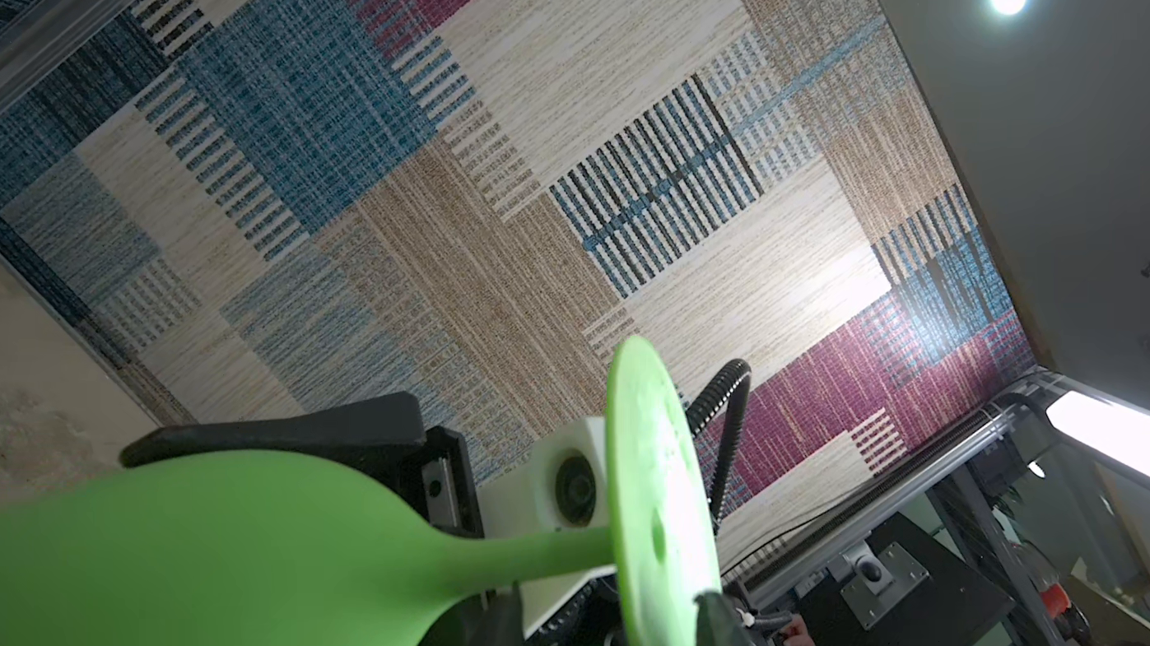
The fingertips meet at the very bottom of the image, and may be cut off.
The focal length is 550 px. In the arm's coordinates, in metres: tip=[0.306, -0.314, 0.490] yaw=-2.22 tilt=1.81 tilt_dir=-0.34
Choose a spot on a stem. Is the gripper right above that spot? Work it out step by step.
Stem: pixel (533, 551)
Where the gripper would land: (603, 625)
Gap right in the picture: about -0.012 m
Gap up in the picture: about 0.015 m
Picture right, in the arm's axes = (cos(yaw), sin(yaw)) = (cos(-2.22), sin(-2.22)) = (-0.605, -0.797)
Picture up, in the arm's axes = (-sin(yaw), cos(yaw)) = (0.797, -0.605)
Move = gap right * picture right + gap up * picture up = -0.012 * (-0.605, -0.797) + 0.015 * (0.797, -0.605) = (0.019, 0.000) m
Goal = tip + move = (0.306, -0.314) + (0.019, 0.000) = (0.325, -0.314) m
Length of the move = sqrt(0.019^2 + 0.000^2) = 0.019 m
Lined up (within 0.02 m)? 0.019 < 0.02, so yes
